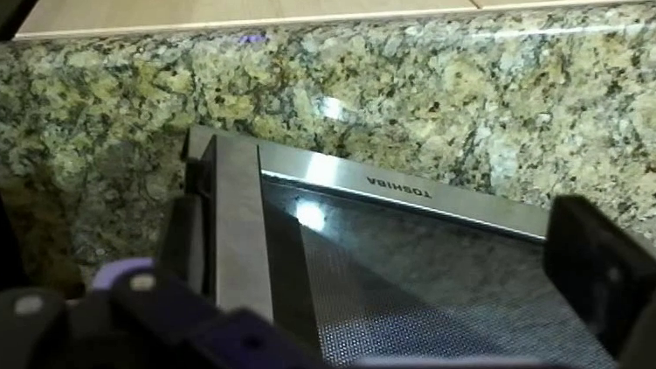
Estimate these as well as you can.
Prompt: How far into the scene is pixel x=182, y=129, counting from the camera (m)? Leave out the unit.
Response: 0.457

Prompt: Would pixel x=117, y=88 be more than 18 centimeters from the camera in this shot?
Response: yes

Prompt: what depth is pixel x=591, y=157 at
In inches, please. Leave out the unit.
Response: 21.0

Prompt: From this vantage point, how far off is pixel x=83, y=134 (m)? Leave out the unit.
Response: 0.447

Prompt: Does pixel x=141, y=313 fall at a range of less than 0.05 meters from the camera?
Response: no

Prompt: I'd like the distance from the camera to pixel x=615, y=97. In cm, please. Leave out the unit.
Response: 50.5

